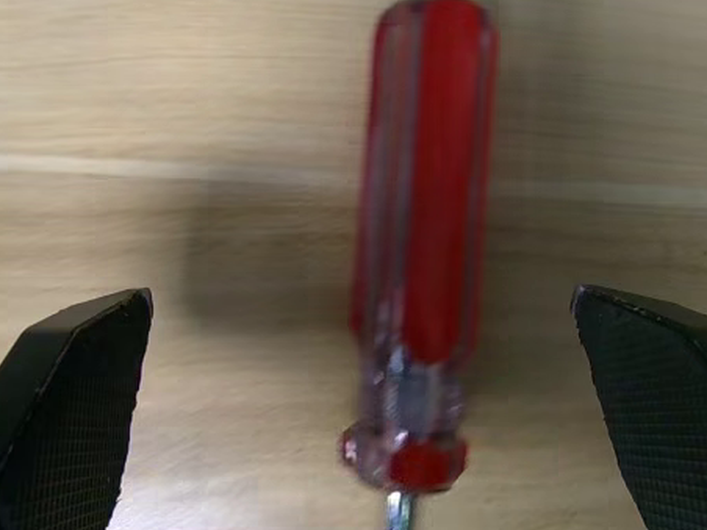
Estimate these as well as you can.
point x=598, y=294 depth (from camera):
9.8 centimeters
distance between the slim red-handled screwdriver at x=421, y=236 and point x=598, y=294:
2.8 centimeters
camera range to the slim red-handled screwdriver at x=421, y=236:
10.2 centimeters
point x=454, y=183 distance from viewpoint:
10.4 centimeters
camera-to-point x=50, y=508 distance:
6.3 centimeters
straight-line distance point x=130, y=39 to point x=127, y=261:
4.2 centimeters
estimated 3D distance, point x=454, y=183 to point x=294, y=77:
3.8 centimeters
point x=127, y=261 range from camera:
11.4 centimeters
